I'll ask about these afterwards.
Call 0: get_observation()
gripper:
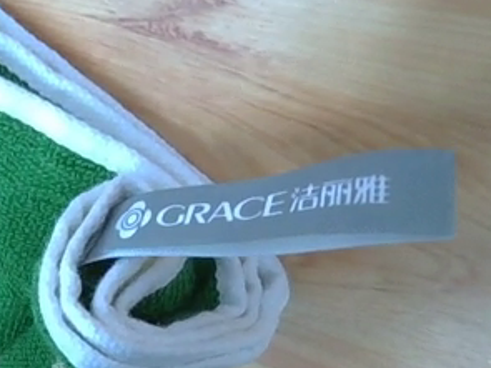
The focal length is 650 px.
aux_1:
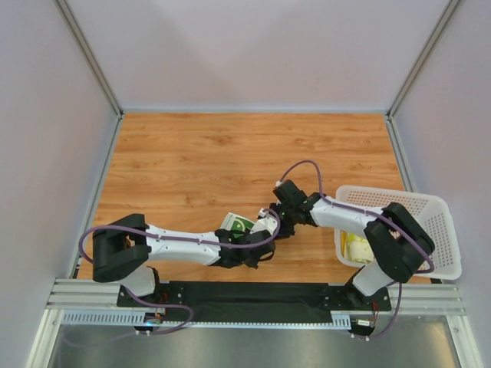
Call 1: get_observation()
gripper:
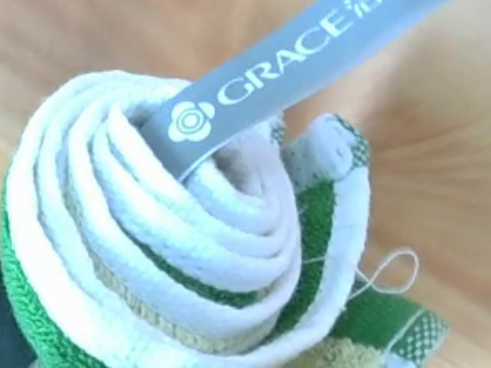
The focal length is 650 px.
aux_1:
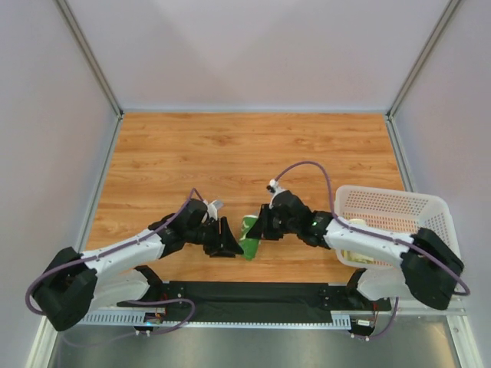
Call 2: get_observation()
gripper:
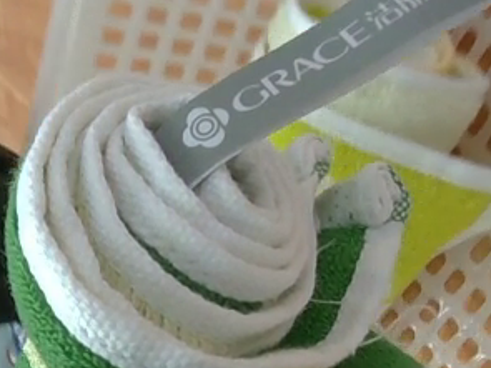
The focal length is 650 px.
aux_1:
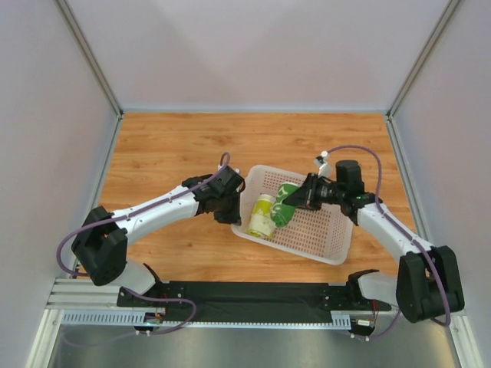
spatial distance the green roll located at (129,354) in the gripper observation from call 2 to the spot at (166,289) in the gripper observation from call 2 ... 0.4 in.
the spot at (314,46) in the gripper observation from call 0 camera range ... 4.3 in.
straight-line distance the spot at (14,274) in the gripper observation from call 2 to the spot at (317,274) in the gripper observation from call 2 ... 2.0 in.
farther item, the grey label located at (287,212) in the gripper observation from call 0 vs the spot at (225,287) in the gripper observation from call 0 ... The spot at (225,287) in the gripper observation from call 0.
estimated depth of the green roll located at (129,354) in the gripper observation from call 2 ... 3.1 in.
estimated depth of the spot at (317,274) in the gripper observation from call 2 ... 4.4 in.
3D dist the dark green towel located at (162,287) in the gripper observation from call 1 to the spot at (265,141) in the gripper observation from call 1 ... 1.3 in.
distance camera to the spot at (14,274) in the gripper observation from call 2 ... 3.5 in.
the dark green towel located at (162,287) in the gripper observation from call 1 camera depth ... 3.3 in.
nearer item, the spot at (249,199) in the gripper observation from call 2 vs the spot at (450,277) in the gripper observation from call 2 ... The spot at (249,199) in the gripper observation from call 2.
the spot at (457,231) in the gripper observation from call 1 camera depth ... 7.4 in.
